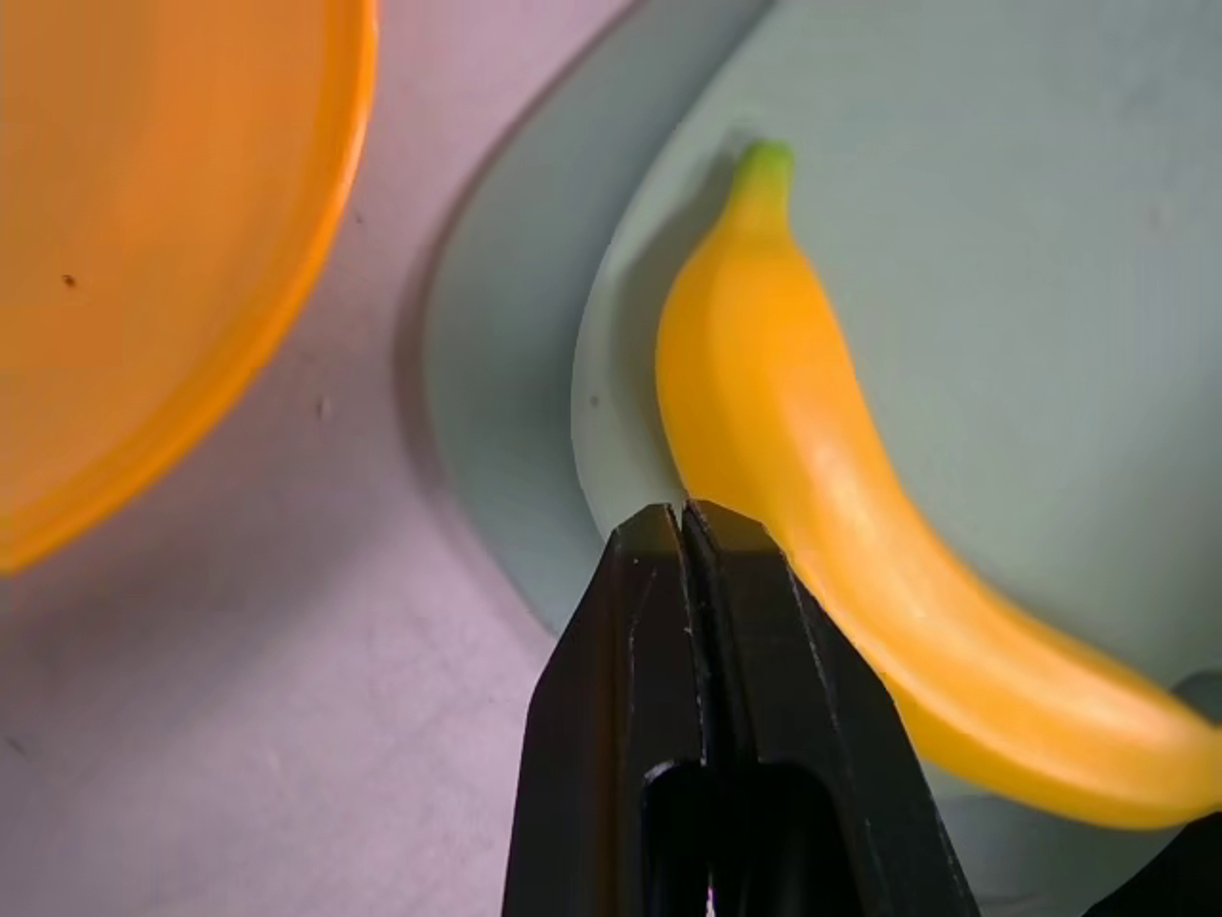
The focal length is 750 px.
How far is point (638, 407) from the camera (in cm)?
14.8
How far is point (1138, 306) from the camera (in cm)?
17.3
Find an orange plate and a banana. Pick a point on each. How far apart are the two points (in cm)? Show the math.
Orange plate: pixel (180, 134), depth ~ 13.2 cm
Banana: pixel (1012, 705), depth ~ 13.9 cm
Difference across the image ~ 18.6 cm
Depth difference = 13.9 - 13.2 = 0.7 cm
Straight-line distance = sqrt(difference across the image**2 + depth difference**2) = sqrt(18.6**2 + 0.7**2) = 18.6 cm
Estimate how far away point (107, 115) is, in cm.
13.2
